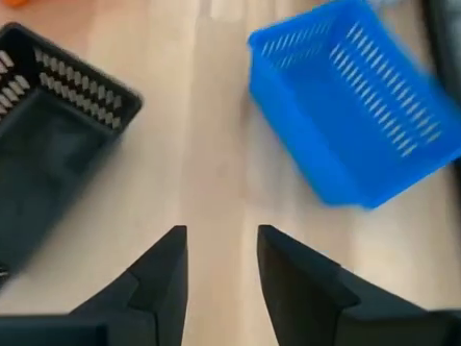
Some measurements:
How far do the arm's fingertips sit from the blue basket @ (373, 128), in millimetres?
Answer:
That's about 256 millimetres.
